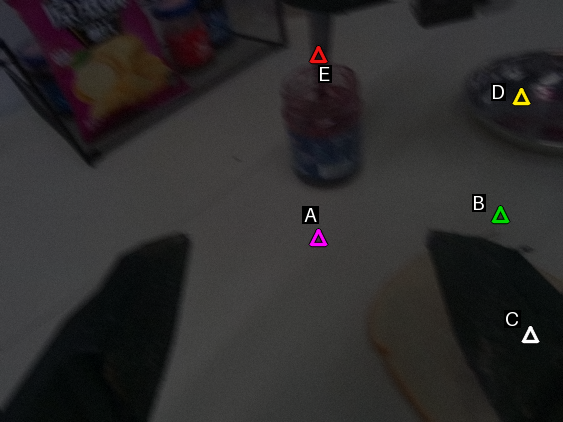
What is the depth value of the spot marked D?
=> Its depth is about 310 millimeters.
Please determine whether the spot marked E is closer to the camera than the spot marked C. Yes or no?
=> No.
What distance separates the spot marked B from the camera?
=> About 239 millimeters.
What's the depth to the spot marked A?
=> The depth is 254 millimeters.
